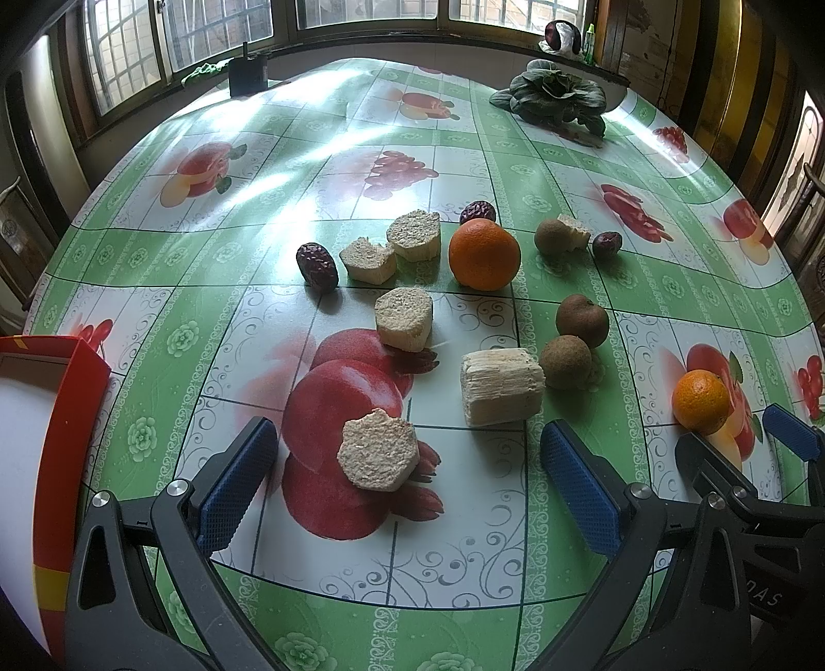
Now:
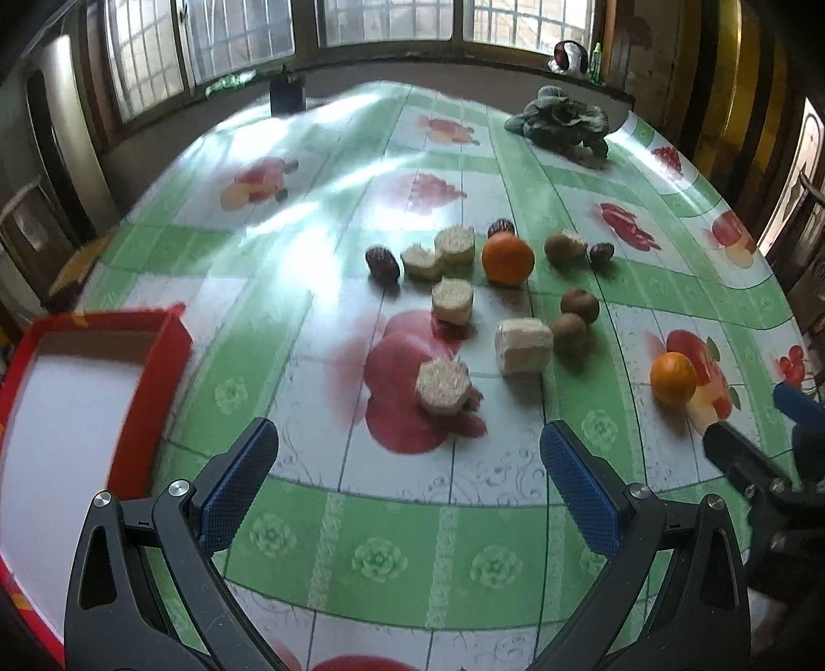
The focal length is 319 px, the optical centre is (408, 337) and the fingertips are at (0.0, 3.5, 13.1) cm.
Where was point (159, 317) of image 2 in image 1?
[72, 342]
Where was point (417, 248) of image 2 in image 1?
[362, 243]
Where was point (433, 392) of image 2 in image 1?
[359, 466]
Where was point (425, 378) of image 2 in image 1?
[350, 444]
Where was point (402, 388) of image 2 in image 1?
[327, 446]
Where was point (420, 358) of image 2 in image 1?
[353, 404]
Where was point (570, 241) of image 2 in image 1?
[567, 230]
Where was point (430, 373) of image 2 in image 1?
[357, 436]
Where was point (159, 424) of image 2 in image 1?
[80, 468]
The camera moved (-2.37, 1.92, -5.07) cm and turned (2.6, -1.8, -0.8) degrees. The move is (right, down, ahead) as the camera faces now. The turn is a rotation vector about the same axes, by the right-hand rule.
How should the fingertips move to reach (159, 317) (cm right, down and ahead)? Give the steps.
Same point in image 1: (72, 342)
Lens distortion: too large to triangulate
Depth by eye ≈ 16.0 cm
Right of the camera ≈ -16.2 cm
Down from the camera ≈ -1.3 cm
From the fingertips = (right, down, depth) - fingertips = (-16.2, -1.3, 16.0) - (0.0, 3.5, 13.1) = (-16.2, -4.8, 2.9) cm
Would the fingertips close on that exact spot? no
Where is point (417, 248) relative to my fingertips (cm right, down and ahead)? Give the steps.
Same point in image 1: (362, 243)
Lens distortion: small
Corrected for the turn = (362, 243) rotated by (-2.6, 1.8, 0.8) degrees = (374, 258)
Shift in x = 374 - 417 = -43 px
Pixels from centre = 374 - 408 = -34 px
Depth = (focal length × move right - pixels from centre × move ahead) / shift = (319 × (-2.37) - (-34) × (-5.07)) / (-43) = (-756.03 - 172.38) / (-43) = -928.41 / (-43) = 21.6 cm
Right of the camera ≈ 0.6 cm
Down from the camera ≈ -6.2 cm
From the fingertips = (right, down, depth) - fingertips = (0.6, -6.2, 21.6) - (0.0, 3.5, 13.1) = (0.6, -9.7, 8.5) cm
Would the fingertips close on that exact spot? no
